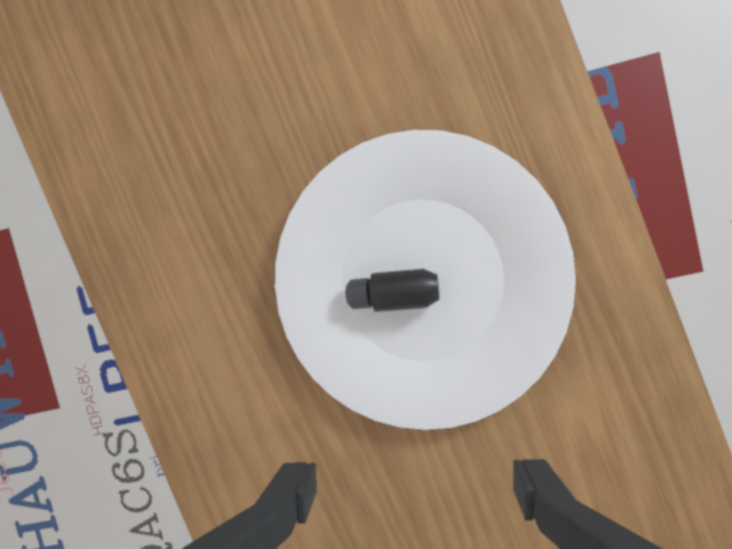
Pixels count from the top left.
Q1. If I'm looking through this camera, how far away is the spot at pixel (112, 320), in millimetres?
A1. 299mm or so.

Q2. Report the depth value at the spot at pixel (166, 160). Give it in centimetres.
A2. Estimated at 28.4cm.

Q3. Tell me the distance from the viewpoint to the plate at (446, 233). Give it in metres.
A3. Depth: 0.252m.

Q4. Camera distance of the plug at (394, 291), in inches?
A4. 9.4in from the camera.

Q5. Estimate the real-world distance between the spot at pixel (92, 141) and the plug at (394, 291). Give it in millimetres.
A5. ~199mm

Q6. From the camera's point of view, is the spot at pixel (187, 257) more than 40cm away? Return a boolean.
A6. false

